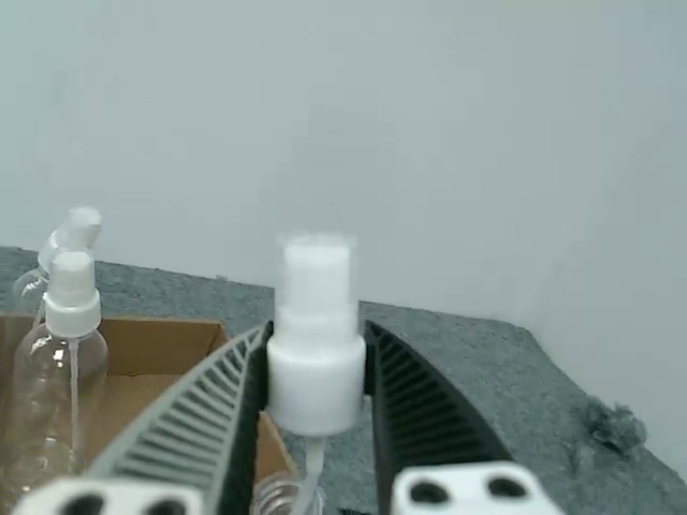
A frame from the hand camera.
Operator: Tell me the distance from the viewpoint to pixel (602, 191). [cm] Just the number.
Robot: 75.9
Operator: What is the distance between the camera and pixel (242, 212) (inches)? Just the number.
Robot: 24.6
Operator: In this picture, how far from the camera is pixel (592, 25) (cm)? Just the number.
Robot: 61.4
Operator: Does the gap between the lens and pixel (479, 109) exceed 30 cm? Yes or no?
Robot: yes
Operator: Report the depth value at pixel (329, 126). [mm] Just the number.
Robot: 597
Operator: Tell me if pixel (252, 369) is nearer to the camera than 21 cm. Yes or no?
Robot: yes
